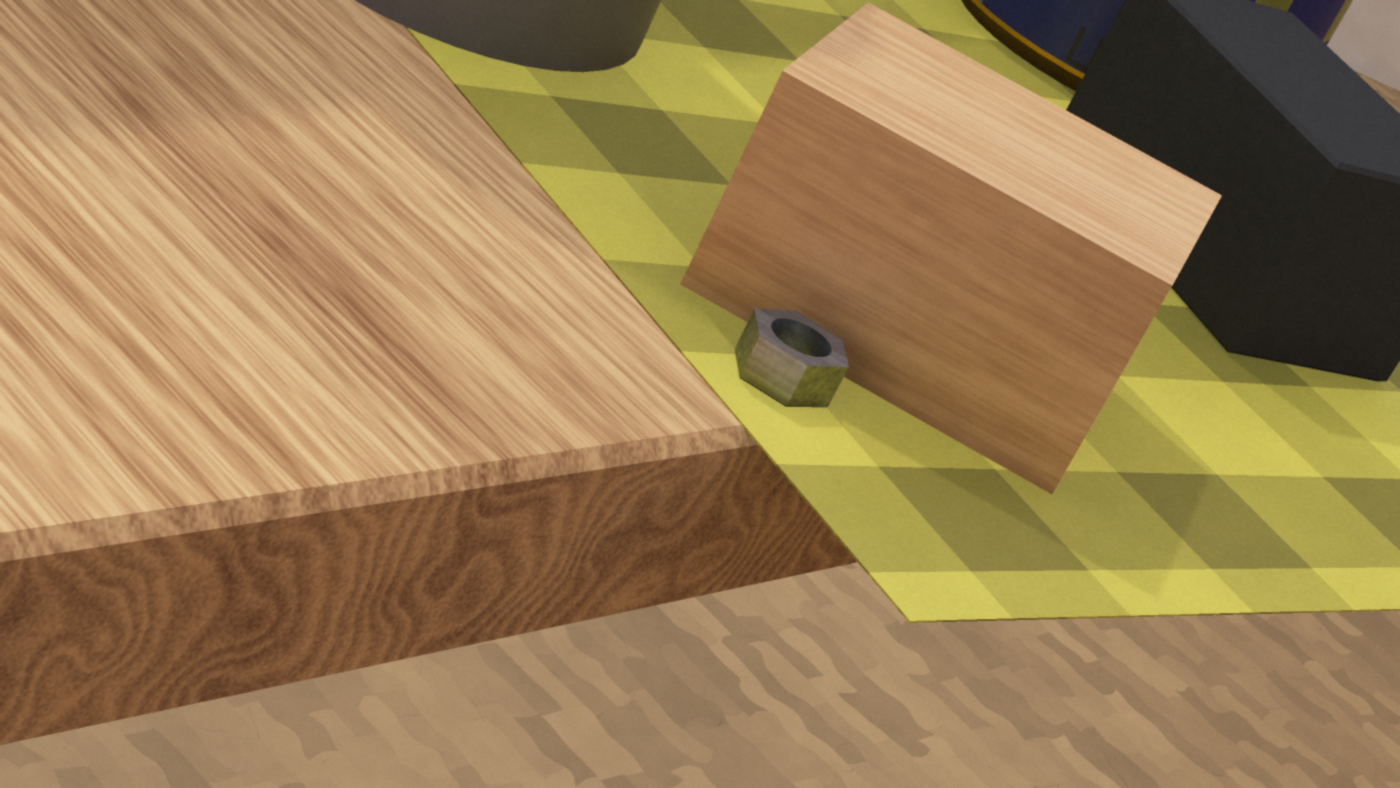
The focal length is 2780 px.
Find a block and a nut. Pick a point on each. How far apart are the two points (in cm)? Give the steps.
Block: at (951, 239), depth ≈ 36.5 cm
Nut: at (791, 358), depth ≈ 35.9 cm
Difference across the image ≈ 2.6 cm
Depth difference = 36.5 - 35.9 = 0.6 cm
Total distance = √(difference across the image² + depth difference²) = √(2.6² + 0.6²) = 2.7 cm
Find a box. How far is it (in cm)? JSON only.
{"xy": [1274, 171], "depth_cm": 43.8}
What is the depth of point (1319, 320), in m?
0.45
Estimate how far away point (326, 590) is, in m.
0.31
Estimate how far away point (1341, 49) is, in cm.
425.1
